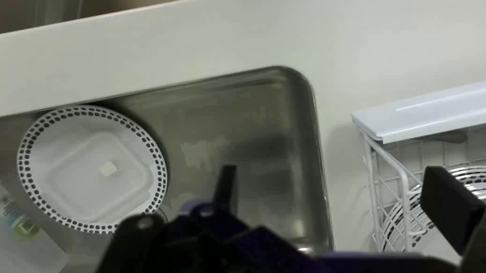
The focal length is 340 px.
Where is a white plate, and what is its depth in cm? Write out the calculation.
Pixel: (92, 168)
Opposite edges: (30, 196), (151, 137)
Apparent size = sqrt((151 - 30)^2 + (196 - 137)^2) = 135 px
Actual size: about 26.1 cm
Depth = focal length * actual size / apparent size = 340 * 26.1 / 135 = 65.7 cm
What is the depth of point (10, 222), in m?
0.60
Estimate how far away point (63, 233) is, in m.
0.68
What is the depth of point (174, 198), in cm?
67.3
